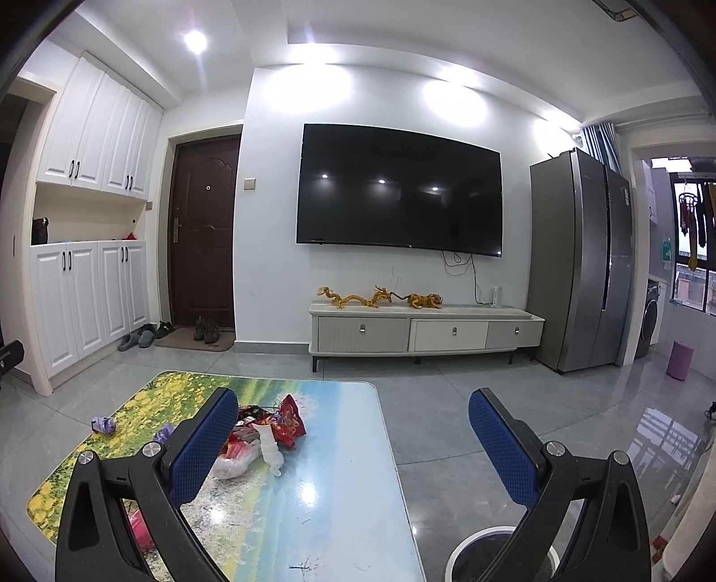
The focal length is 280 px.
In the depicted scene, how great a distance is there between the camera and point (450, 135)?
5.819 feet

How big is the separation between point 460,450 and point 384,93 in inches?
95.12

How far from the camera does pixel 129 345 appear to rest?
1.796 m

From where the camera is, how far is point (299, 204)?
5.716 feet

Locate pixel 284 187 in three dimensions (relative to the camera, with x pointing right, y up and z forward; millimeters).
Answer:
(-491, 887, 1778)

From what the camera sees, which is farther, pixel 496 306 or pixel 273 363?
pixel 496 306

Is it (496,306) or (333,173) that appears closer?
(333,173)

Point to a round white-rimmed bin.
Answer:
(492, 544)

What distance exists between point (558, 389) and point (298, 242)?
6.857 ft

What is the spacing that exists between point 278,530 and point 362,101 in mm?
2360

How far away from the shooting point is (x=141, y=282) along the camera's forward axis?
208.3 cm

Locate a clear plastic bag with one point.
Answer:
[237,461]

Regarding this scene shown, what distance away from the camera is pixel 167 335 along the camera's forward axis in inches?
87.27

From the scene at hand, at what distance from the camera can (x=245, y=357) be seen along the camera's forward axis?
6.318 feet

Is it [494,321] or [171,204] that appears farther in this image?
[171,204]

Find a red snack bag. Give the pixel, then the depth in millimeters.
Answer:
[289,421], 426 millimeters

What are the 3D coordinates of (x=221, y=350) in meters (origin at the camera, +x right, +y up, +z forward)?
(-1.051, -0.307, 2.002)

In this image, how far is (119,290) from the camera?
5.732 ft

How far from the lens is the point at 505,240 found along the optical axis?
200.1 centimetres

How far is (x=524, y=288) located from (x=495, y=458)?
8.262ft
